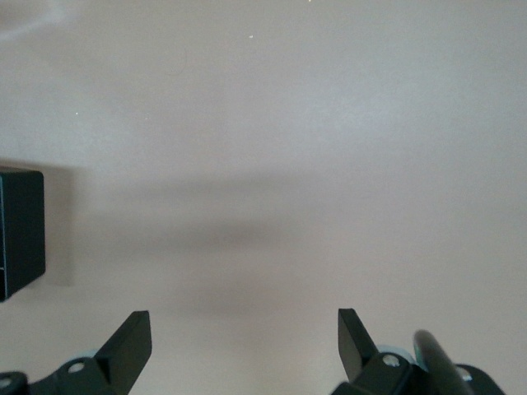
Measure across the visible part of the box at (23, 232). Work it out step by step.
Actual size ≈ 22.5 cm
Endpoints: (23, 169), (23, 288)
Size in the image = 288 - 169 = 119 px
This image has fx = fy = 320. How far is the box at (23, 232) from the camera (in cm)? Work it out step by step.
Distance from the camera = focal length · actual size / size in the image = 320 · 22.5 / 119 = 60.5 cm
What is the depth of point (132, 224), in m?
0.63
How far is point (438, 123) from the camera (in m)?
0.54
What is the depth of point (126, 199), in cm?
62.2
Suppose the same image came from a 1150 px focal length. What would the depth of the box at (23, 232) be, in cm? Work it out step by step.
Distance from the camera = focal length · actual size / size in the image = 1150 · 22.5 / 119 = 217.4 cm
